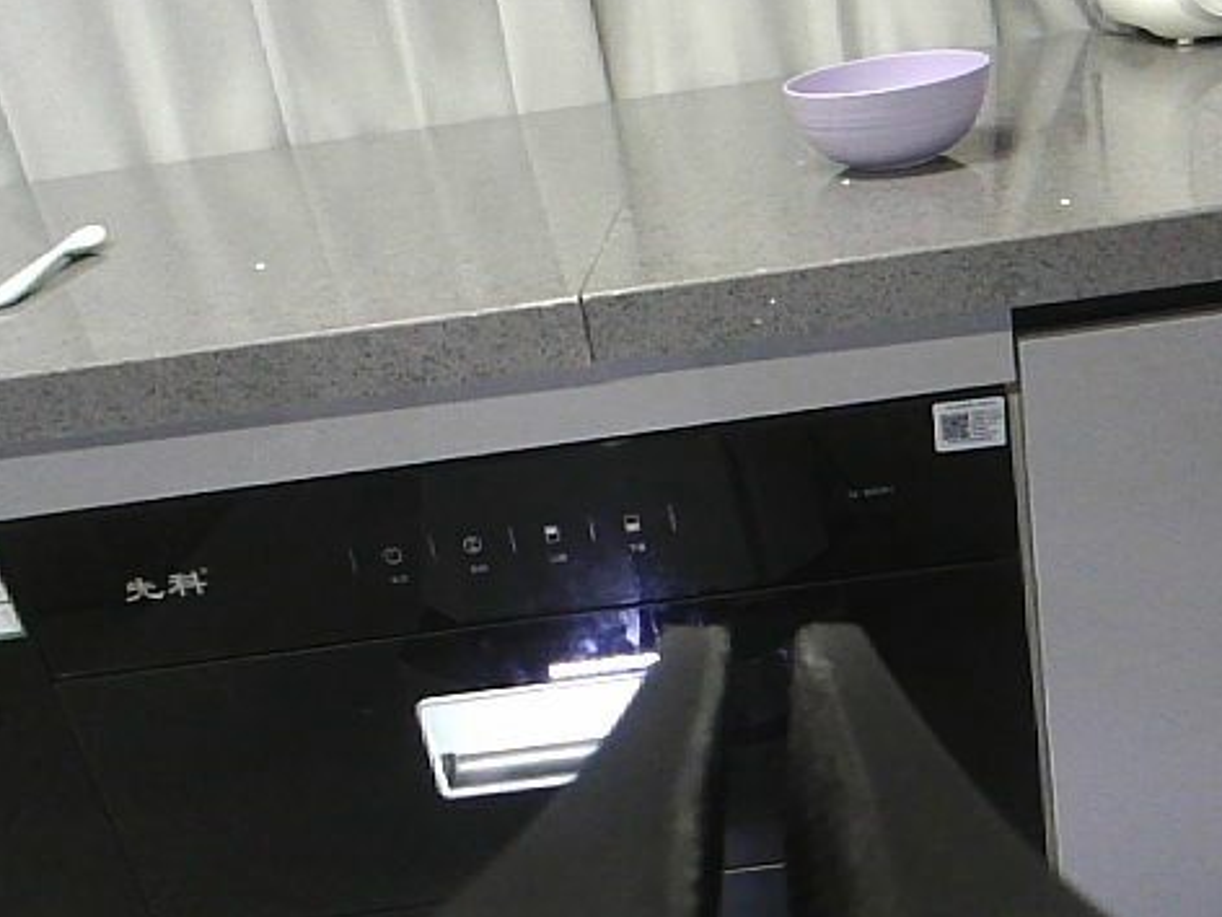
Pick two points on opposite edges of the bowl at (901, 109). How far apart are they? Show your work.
Real size ≈ 11.5 cm
Edge pixels: (801, 129), (984, 93)
Apparent size = √((984 − 801)² + (129 − 93)²) = 187 px
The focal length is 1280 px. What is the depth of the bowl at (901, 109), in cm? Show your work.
Distance from the camera = focal length × real size ÷ apparent size = 1280 × 11.5 ÷ 187 = 78.7 cm
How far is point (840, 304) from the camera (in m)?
0.67
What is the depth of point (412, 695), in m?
0.79
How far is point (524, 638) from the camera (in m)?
0.78
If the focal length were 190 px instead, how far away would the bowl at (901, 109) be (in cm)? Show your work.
Distance from the camera = focal length × real size ÷ apparent size = 190 × 11.5 ÷ 187 = 11.7 cm
